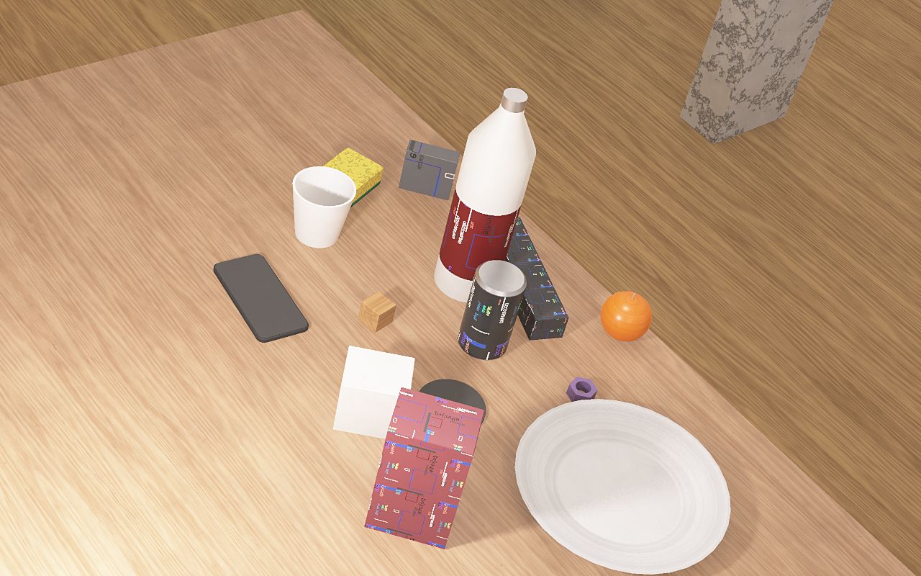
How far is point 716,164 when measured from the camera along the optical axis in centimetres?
385.8

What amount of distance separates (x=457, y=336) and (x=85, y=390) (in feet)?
1.56

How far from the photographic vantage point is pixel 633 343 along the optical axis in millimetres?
1944

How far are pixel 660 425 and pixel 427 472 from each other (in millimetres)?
388

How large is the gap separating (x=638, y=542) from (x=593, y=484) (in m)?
0.09

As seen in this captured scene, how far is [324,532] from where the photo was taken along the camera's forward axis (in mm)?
1619

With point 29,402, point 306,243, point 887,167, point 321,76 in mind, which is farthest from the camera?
point 887,167

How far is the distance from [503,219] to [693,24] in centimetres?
269.5

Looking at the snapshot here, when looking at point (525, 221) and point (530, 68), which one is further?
point (530, 68)

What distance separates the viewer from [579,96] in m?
3.97

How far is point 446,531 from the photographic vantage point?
1612 millimetres

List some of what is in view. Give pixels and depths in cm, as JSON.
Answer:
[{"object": "bottle", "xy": [486, 195], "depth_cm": 181.5}, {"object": "block", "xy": [377, 311], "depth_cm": 184.6}]

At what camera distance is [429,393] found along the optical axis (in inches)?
70.82

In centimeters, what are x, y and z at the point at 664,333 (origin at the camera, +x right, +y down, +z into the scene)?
(46.8, 10.3, 333.0)

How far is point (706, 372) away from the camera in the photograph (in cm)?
326.0

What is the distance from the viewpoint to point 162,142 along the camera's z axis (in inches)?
81.02

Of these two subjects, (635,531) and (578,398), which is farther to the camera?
(578,398)

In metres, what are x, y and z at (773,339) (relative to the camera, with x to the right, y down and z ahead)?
(0.732, 0.120, 3.388)
